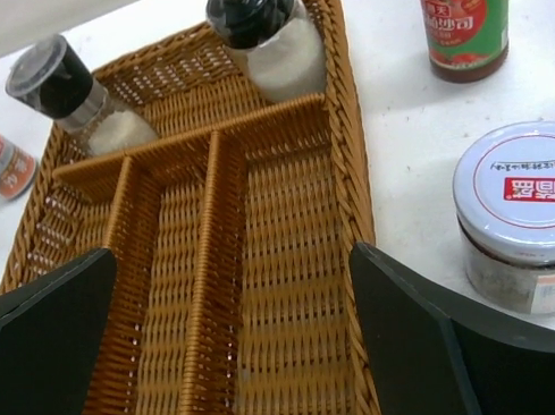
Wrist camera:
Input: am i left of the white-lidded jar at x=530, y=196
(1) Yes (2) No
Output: (1) Yes
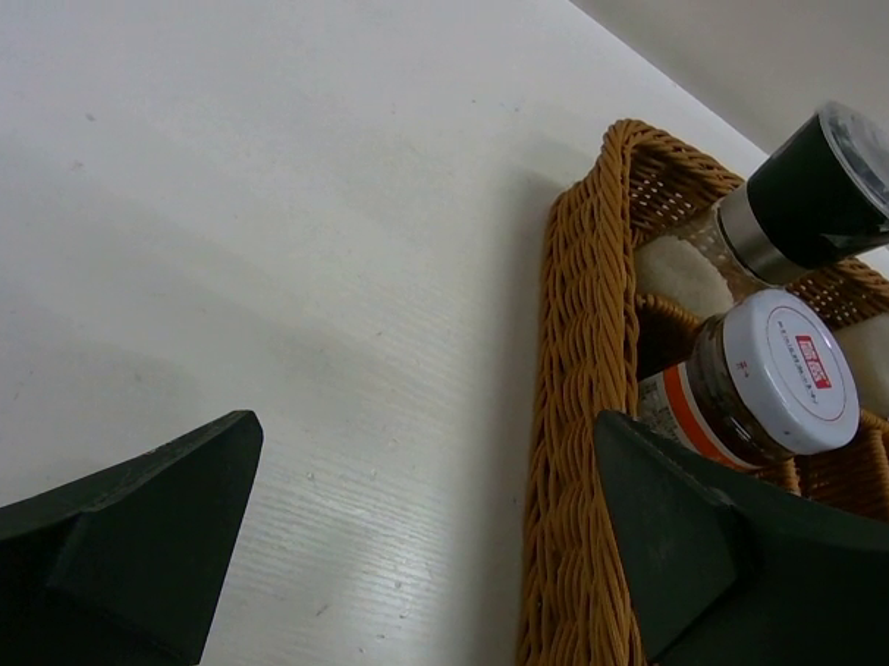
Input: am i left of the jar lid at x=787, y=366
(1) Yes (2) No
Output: (1) Yes
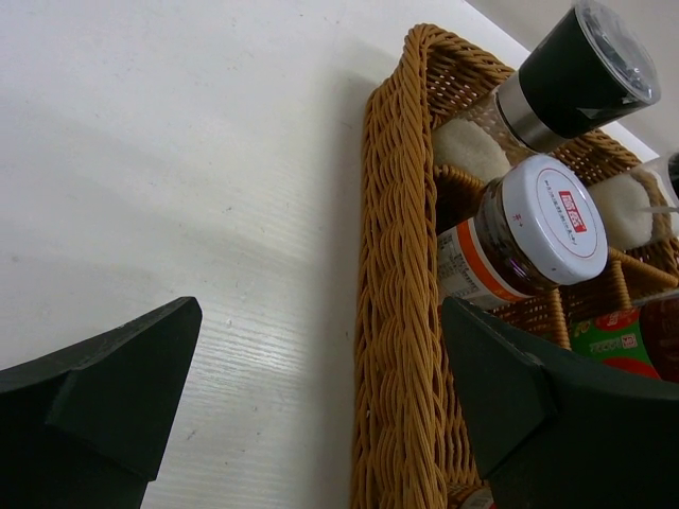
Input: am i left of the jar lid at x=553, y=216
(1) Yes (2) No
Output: (1) Yes
